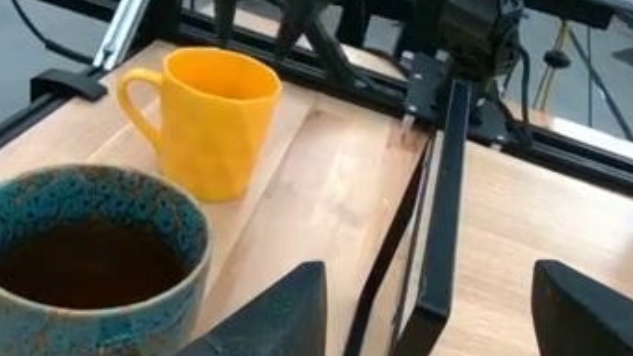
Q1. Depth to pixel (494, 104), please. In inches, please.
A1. 28.0 in

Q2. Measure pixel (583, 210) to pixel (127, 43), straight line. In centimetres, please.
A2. 49.9 cm

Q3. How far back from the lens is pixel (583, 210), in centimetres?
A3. 32.7 cm

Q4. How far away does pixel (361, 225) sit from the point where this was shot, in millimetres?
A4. 515 mm

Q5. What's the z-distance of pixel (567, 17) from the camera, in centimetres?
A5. 103.3 cm

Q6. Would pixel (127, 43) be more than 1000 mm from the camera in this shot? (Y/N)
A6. N

